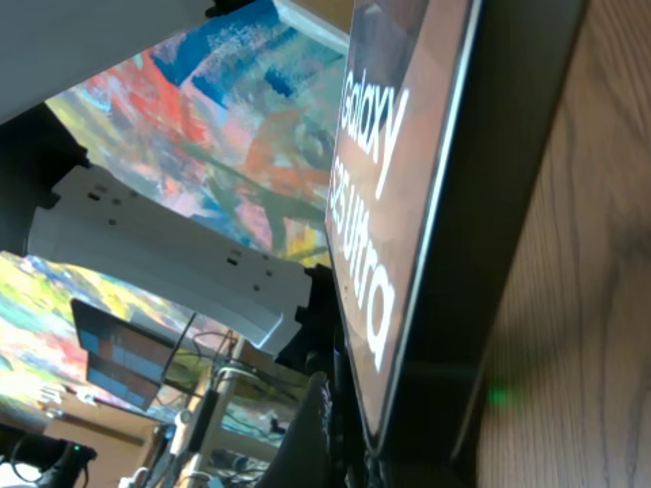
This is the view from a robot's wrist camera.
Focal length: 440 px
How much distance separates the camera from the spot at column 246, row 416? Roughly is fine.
Looks like 161 cm.
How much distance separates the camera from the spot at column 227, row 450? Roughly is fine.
Looks like 144 cm.
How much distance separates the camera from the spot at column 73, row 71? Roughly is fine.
Looks like 23 cm.
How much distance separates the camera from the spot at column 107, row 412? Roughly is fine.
Looks like 323 cm.
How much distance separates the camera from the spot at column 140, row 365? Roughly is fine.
Looks like 188 cm.
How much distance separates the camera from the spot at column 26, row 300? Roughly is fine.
Looks like 209 cm.
